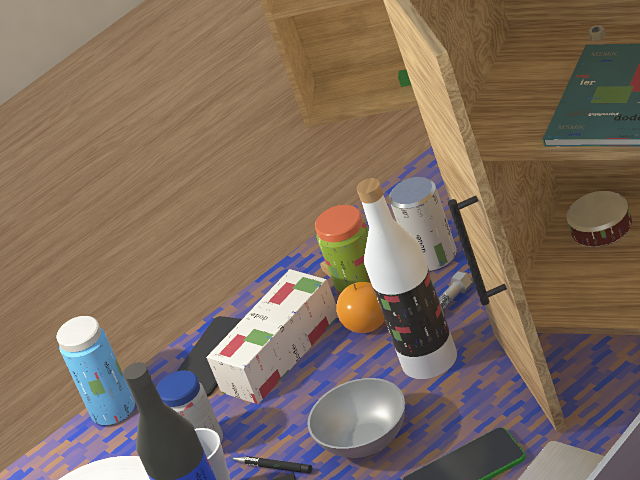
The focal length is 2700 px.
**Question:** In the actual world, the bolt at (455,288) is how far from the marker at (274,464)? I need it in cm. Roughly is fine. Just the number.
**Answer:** 37

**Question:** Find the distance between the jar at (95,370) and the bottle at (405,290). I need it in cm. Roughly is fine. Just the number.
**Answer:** 45

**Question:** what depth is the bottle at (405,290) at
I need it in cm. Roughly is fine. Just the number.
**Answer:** 347

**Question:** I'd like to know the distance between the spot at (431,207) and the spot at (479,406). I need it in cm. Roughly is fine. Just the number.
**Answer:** 32

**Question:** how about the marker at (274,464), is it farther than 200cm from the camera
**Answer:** Yes

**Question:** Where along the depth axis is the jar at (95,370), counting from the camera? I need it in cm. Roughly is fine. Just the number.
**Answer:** 362

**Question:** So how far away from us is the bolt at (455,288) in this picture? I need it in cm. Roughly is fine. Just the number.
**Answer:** 367

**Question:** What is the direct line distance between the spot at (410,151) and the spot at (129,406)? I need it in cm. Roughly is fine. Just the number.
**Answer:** 203

